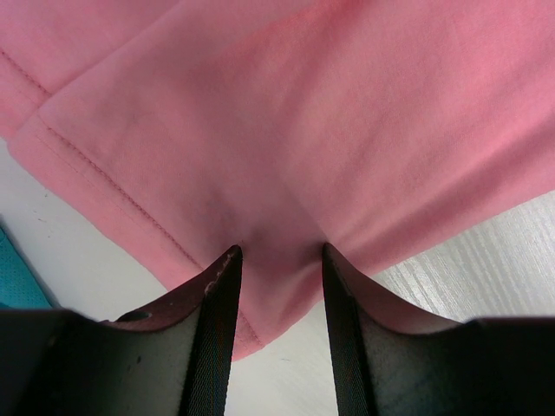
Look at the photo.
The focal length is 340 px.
**I'd like the distance from the camera to point (242, 224).**
15 centimetres

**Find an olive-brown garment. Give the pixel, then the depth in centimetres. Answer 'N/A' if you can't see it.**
N/A

**how far away is point (262, 282) from the pink hem at (118, 192)
Answer 'N/A' if you can't see it.**
7 centimetres

**Going by depth from the camera, is point (19, 100) the nearer one relative to point (141, 328)?**
no

